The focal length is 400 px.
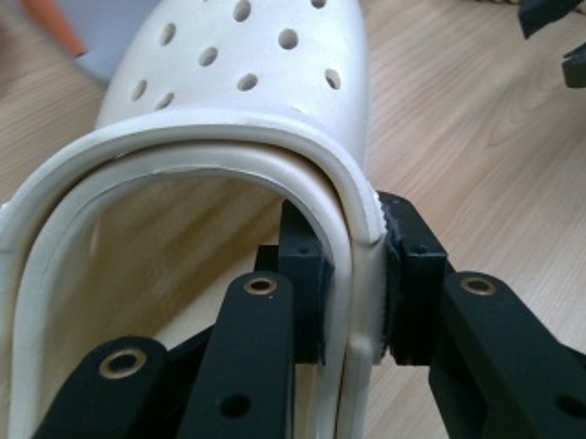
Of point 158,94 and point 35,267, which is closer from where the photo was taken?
point 35,267

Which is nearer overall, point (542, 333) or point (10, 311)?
point (542, 333)

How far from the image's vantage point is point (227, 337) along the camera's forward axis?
0.06m

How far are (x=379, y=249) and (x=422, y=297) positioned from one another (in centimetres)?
1.4

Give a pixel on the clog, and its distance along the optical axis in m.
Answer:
(237, 83), 0.110 m

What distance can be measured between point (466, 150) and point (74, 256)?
0.24 m

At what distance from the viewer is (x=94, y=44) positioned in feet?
0.73

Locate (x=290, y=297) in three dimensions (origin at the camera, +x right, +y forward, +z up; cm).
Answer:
(0.0, 7.0, -1.4)

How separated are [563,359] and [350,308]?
0.04m

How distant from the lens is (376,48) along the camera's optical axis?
273 millimetres

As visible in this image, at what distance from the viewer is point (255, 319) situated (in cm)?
6.5

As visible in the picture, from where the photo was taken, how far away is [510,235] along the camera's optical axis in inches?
9.50

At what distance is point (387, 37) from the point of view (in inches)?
10.97

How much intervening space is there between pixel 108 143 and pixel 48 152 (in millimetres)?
154

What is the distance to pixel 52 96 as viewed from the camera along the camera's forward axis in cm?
21.8

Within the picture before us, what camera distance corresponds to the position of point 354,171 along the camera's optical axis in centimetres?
8.6

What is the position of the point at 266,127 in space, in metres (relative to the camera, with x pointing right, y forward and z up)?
(-0.005, 0.081, 0.019)
